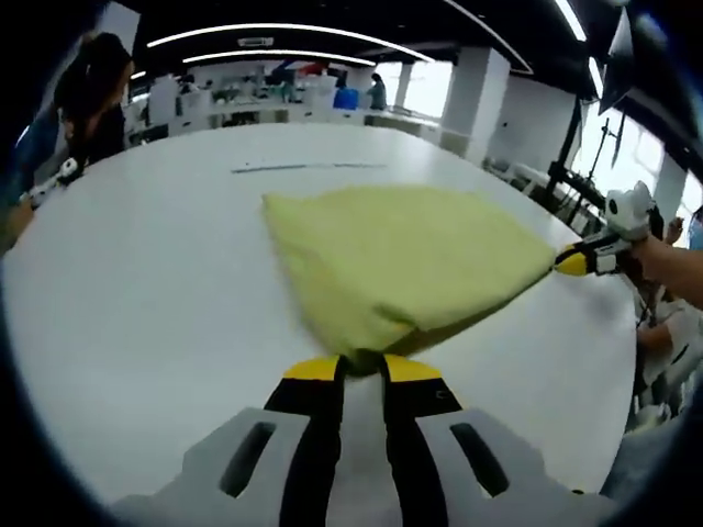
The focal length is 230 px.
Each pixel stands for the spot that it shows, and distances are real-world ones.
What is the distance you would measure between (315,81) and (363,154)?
7.050 feet

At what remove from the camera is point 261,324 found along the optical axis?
132 millimetres

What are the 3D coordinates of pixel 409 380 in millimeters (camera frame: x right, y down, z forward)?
(20, 50, 85)

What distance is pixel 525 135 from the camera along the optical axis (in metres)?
3.110

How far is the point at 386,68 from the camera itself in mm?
4816

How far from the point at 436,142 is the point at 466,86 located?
167.0 centimetres

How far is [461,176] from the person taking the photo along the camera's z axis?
20.13 inches

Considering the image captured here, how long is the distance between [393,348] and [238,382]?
0.090m

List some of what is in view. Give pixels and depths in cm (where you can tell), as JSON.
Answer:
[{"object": "pale yellow garment", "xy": [406, 269], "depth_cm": 17.1}, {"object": "white table", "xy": [143, 286]}]

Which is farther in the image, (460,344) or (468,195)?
(468,195)

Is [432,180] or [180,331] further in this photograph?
[432,180]

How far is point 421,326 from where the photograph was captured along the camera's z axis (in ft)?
0.436

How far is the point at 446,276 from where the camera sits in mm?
175

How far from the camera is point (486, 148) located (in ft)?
11.201

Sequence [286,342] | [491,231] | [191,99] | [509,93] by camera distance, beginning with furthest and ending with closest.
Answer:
[509,93] → [191,99] → [491,231] → [286,342]

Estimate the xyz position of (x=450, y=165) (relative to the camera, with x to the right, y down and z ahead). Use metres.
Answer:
(0.253, -0.264, 0.583)

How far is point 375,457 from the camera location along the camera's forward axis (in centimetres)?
8.1

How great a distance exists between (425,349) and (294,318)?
0.279 feet
